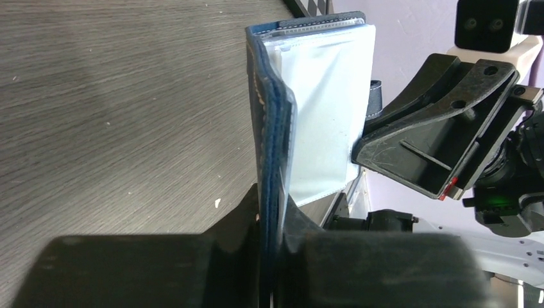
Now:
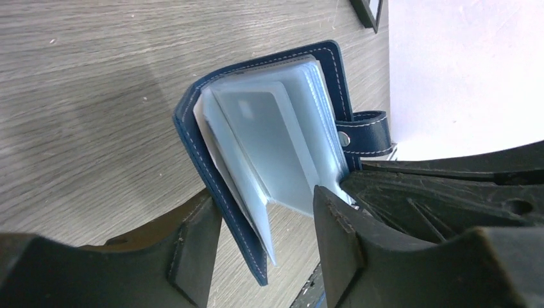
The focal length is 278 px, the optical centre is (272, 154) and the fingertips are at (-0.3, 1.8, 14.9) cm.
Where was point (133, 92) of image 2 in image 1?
[96, 118]
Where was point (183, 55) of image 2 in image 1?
[141, 81]
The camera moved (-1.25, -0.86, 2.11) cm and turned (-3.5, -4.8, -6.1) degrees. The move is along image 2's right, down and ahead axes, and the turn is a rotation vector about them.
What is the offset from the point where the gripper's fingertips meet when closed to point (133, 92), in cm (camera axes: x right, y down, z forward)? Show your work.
Match in image 1: (96, 118)
Lens distortion: small
With the camera's turn undone = (96, 118) rotated by (3.5, 4.8, 6.1) degrees = (131, 86)
Shift in y = 86 − 92 = -6 px, too small to triangulate
Estimated depth ≈ 17.4 cm
Right of the camera = (x − centre x) × depth / focal length = (133 − 272) × 17.4 / 278 = -8.7 cm
Down from the camera = (y − centre y) × depth / focal length = (92 − 154) × 17.4 / 278 = -3.9 cm
Offset = (right, down, depth) − fingertips = (-8.7, -3.9, 17.4) − (-0.3, 1.8, 14.9) = (-8.4, -5.7, 2.5) cm
Would closing now pinch that exact spot? no
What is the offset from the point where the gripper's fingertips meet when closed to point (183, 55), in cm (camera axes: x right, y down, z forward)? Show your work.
Match in image 1: (141, 81)
Lens distortion: small
With the camera's turn undone = (141, 81) rotated by (3.5, 4.8, 6.1) degrees = (175, 53)
Shift in x = 175 − 183 = -8 px, too small to triangulate
Estimated depth ≈ 19.9 cm
Right of the camera = (x − centre x) × depth / focal length = (183 − 272) × 19.9 / 278 = -6.4 cm
Down from the camera = (y − centre y) × depth / focal length = (55 − 154) × 19.9 / 278 = -7.1 cm
Offset = (right, down, depth) − fingertips = (-6.4, -7.1, 19.9) − (-0.3, 1.8, 14.9) = (-6.1, -8.9, 5.0) cm
Would closing now pinch that exact spot? no
